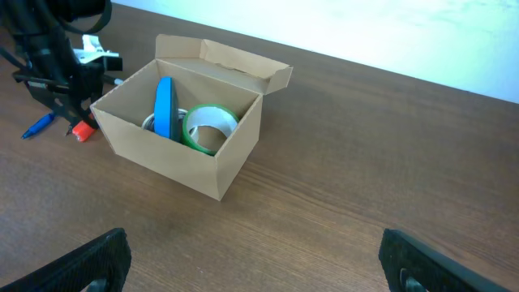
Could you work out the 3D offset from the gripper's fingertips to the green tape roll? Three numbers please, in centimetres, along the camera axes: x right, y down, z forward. (-7.4, -8.2, 31.7)
